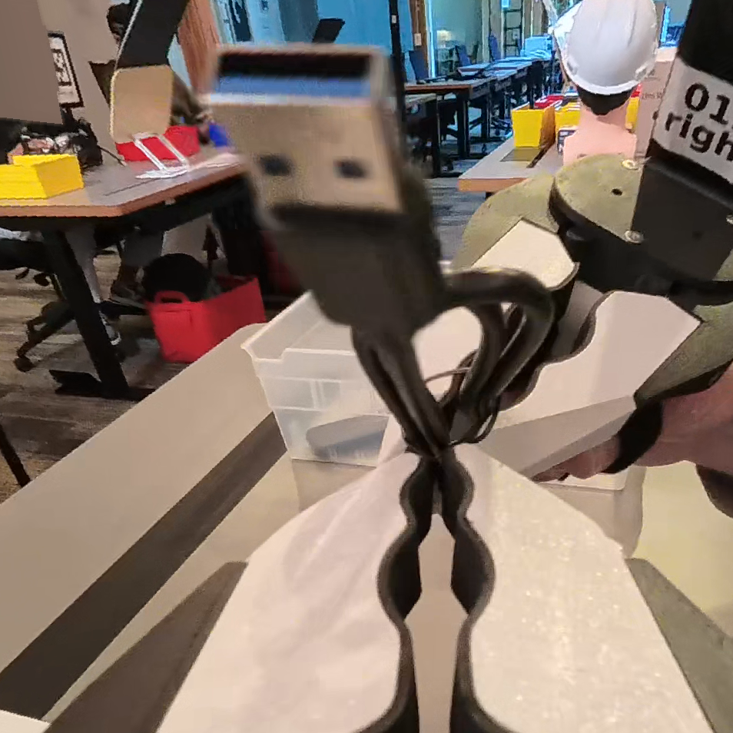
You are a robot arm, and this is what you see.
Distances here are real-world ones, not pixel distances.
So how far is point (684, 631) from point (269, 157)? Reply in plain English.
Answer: Going straight from point (684, 631) to point (269, 157) covers 0.072 m.
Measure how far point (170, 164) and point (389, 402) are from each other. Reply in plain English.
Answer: The direct distance between point (170, 164) and point (389, 402) works out to 2.891 m.
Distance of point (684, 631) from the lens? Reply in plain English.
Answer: The camera is separated from point (684, 631) by 0.071 m.
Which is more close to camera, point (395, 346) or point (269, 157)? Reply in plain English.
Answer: Of point (395, 346) and point (269, 157), nearest the camera position is point (269, 157).
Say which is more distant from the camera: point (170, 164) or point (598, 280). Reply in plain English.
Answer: Of the two, point (170, 164) and point (598, 280), the farther is point (170, 164).
